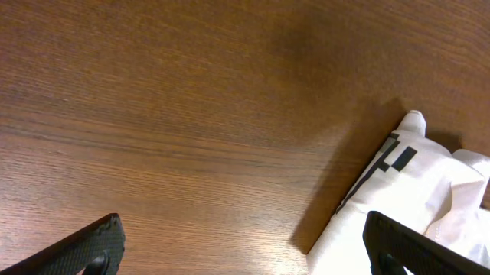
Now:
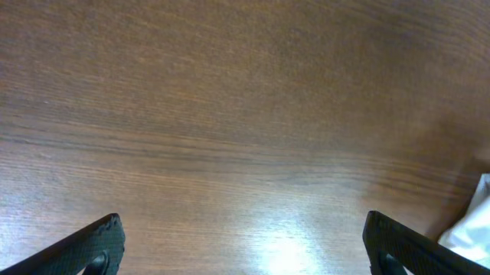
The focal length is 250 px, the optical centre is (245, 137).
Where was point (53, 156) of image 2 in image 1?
[70, 153]
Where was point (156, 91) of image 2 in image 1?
[173, 92]
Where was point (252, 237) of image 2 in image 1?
[259, 238]
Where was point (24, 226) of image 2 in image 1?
[37, 221]
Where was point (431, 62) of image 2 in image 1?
[439, 72]
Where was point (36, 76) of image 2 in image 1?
[57, 73]
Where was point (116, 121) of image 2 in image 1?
[133, 121]
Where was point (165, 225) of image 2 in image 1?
[176, 224]
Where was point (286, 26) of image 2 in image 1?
[302, 32]
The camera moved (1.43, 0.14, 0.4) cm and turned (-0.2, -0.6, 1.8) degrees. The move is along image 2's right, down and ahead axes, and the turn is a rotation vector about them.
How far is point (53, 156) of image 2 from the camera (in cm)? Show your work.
Same point in image 1: (70, 153)
Lens distortion: small
Without the rotation = (70, 153) rotated by (0.2, 0.6, -1.8) degrees = (74, 157)
Shift in x = 74 - 53 = 21 px
Pixels from centre = 74 - 245 = -171 px
Depth = (focal length · move right - pixels from centre · move ahead) / shift = (250 · 1.43 - (-171) · 0.4) / 21 = (357.5 - (-68.4)) / 21 = 425.9 / 21 = 20.3 cm
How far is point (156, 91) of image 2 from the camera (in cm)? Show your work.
Same point in image 1: (173, 92)
Lens distortion: small
Without the rotation = (173, 92) rotated by (0.2, 0.6, -1.8) degrees = (174, 93)
Shift in x = 174 - 156 = 18 px
Pixels from centre = 174 - 245 = -71 px
Depth = (focal length · move right - pixels from centre · move ahead) / shift = (250 · 1.43 - (-71) · 0.4) / 18 = (357.5 - (-28.4)) / 18 = 385.9 / 18 = 21.4 cm
